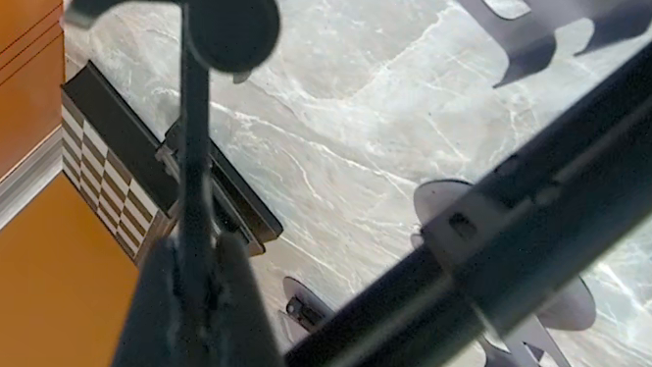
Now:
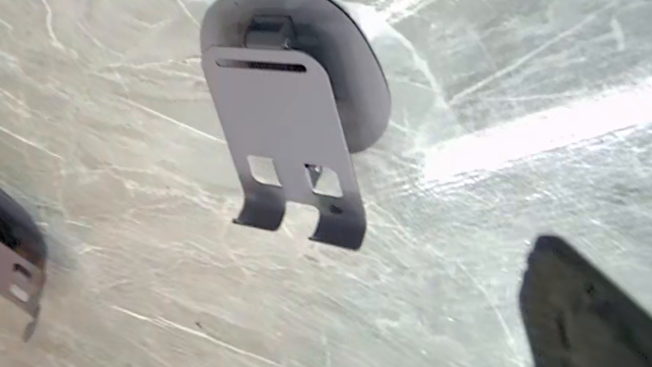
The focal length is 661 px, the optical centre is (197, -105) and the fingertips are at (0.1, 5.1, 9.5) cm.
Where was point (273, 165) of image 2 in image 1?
[501, 338]
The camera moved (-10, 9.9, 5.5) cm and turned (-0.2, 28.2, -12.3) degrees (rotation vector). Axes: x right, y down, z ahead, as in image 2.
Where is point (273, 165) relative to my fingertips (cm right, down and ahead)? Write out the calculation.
Same point in image 1: (501, 338)
Lens distortion: small
Without the rotation = (501, 338) rotated by (0.2, -28.2, 12.3) degrees = (66, 326)
Parallax in x = 66 - 273 = -207 px
Pixels from centre = 66 - 197 = -131 px
Depth = (focal length * move right - pixels from centre * move ahead) / parallax = (661 * (-10) - (-131) * 5.5) / (-207) = (-6610 - (-720.5)) / (-207) = -5889.5 / (-207) = 28.5 cm
Right of the camera ~ 3.3 cm
Down from the camera ~ 10.9 cm
Offset = (right, down, depth) - fingertips = (3.3, 10.9, 28.5) - (0.1, 5.1, 9.5) = (3.2, 5.8, 19.0) cm
Would the fingertips close on that exact spot? no
